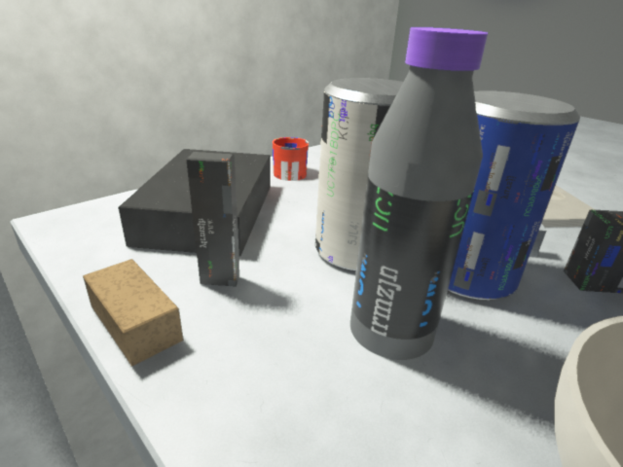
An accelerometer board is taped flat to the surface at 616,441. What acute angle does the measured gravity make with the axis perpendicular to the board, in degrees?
About 47°.
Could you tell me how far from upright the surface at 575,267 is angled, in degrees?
About 0°.
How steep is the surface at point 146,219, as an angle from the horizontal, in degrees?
About 90°.
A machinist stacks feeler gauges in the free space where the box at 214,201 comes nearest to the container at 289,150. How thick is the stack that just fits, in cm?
About 17.4 cm.
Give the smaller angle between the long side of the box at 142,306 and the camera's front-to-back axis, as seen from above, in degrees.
About 44°.
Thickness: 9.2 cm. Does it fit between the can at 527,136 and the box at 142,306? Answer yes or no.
Yes.
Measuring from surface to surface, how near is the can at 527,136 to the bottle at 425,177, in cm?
About 2.9 cm.
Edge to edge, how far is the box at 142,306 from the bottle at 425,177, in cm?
About 9.4 cm.
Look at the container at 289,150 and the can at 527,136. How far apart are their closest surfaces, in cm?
About 17.3 cm.
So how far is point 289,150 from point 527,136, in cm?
About 24.5 cm.
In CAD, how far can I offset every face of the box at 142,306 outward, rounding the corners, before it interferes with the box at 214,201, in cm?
About 3.2 cm.
